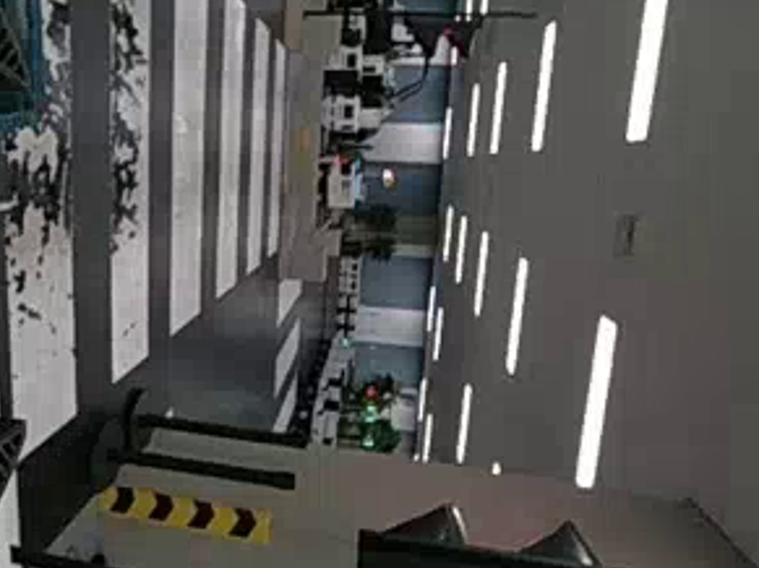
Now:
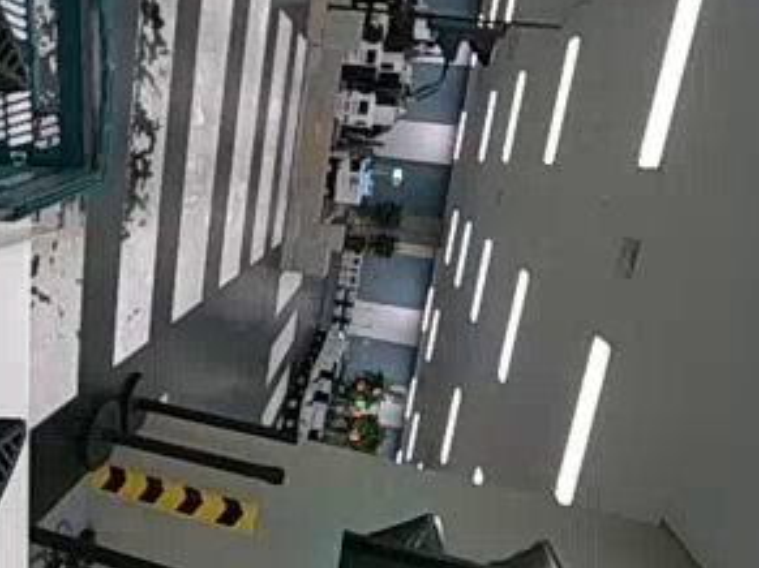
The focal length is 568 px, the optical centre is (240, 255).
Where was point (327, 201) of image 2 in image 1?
[320, 207]
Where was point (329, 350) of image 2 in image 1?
[335, 358]
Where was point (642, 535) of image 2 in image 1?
[670, 513]
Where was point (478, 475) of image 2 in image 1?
[496, 468]
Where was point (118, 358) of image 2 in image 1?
[117, 374]
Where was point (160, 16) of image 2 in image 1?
[133, 26]
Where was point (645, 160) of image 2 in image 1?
[632, 134]
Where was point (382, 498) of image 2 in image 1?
[398, 497]
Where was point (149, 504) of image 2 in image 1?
[160, 521]
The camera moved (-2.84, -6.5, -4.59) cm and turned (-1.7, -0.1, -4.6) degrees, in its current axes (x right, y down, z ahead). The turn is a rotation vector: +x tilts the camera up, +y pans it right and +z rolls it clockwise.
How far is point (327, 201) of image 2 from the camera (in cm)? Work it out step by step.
Match in image 1: (320, 207)
Lens distortion: small
Without the rotation = (320, 207) rotated by (1.7, 0.1, 4.6) degrees = (326, 197)
Disparity in y = 197 − 201 = -4 px, too small to triangulate
Depth ≈ 926.8 cm
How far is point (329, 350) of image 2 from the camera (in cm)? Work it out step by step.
Match in image 1: (335, 358)
Lens distortion: small
Without the rotation = (335, 358) rotated by (1.7, 0.1, 4.6) degrees = (328, 348)
Disparity in y = 348 − 350 = -2 px, too small to triangulate
Depth ≈ 1197.4 cm
